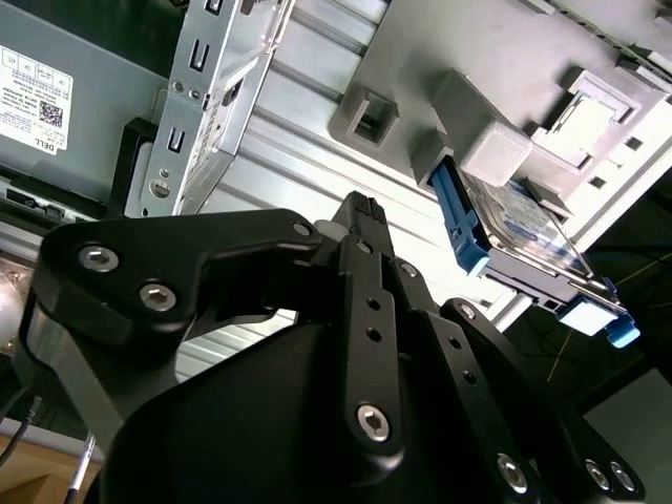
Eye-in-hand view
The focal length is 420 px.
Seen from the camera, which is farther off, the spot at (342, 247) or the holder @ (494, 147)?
the holder @ (494, 147)

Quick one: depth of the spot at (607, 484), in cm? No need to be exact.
About 8 centimeters from the camera.

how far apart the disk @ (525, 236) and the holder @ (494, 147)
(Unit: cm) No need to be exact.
Roughly 8 centimeters.

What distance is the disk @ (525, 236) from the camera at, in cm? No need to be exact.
25 centimeters or so.

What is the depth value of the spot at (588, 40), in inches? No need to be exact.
Roughly 12 inches.

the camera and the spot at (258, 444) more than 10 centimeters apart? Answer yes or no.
no

